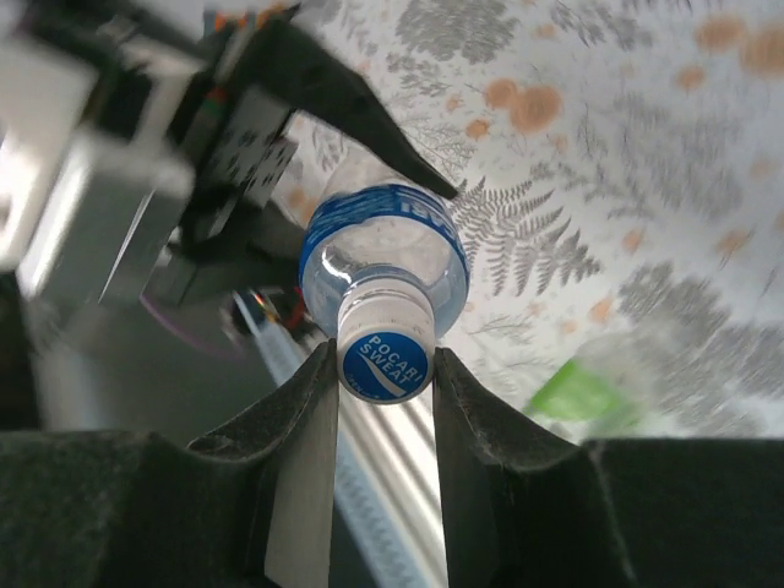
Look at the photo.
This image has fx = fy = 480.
<question>To help a person at the camera spot the green bottle seen at 588,386, should I tell them it's right or left of the cap seen at 386,355?</question>
<answer>right</answer>
<question>Would the lens need a shorter focus distance for the green bottle seen at 588,386 than for the cap seen at 386,355?</question>
<answer>no</answer>
<question>If a second camera were placed far out along the first camera's view direction, facing back at it, which object would it see as closer, the blue bottle seen at 386,251 or the green bottle seen at 588,386?</question>
<answer>the green bottle</answer>
<question>Viewing this image upside down (turned, not mirrored), which side of the blue bottle seen at 386,251 is the green bottle seen at 588,386 on, right or left?</question>
<answer>left</answer>
